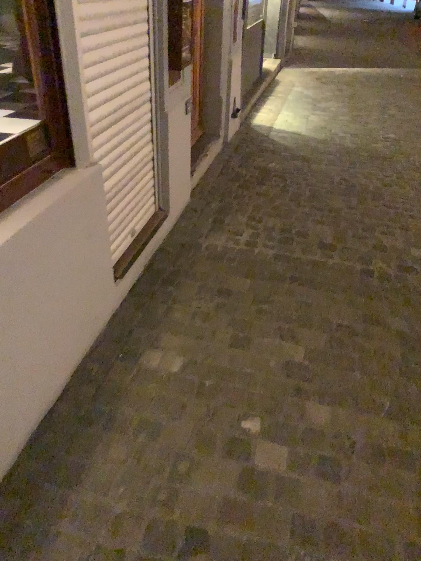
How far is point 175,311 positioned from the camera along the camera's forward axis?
208 centimetres

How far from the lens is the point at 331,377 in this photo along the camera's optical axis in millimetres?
1791

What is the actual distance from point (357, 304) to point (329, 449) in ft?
2.86

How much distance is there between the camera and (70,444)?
4.76ft

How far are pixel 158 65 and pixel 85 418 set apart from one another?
1.68 metres

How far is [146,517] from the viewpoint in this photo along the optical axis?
128cm

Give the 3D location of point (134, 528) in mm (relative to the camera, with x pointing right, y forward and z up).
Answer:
(-205, 1254, -686)

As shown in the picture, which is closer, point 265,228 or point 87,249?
point 87,249

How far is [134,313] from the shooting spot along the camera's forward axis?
2041 millimetres

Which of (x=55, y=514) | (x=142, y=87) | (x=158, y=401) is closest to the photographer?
(x=55, y=514)

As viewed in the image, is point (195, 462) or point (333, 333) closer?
point (195, 462)

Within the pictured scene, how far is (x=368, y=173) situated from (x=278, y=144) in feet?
2.96

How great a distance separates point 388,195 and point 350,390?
2.09m

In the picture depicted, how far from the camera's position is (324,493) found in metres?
1.38

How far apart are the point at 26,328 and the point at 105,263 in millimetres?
590

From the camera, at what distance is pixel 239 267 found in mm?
2414

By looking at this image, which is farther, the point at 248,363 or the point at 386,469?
the point at 248,363

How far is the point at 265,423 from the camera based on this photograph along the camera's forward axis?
1.58m

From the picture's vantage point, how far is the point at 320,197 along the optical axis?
3.28 metres

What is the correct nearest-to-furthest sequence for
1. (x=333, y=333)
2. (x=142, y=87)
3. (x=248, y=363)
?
(x=248, y=363) < (x=333, y=333) < (x=142, y=87)

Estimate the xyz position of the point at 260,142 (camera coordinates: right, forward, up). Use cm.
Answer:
(47, 428, 122)

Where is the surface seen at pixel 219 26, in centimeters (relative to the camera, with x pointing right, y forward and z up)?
(7, 357, 191)

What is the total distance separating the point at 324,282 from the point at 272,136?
8.35 ft
